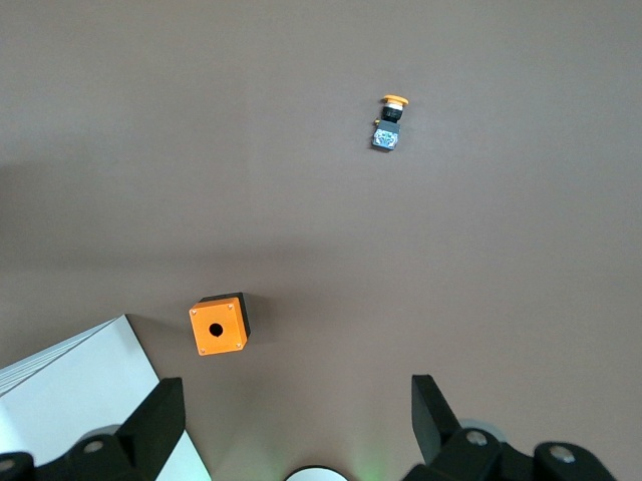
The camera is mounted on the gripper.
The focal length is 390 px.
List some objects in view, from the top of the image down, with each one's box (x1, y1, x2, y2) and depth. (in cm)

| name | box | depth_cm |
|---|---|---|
| orange box | [190, 293, 251, 356] | 60.0 |
| white box | [0, 316, 211, 481] | 53.6 |

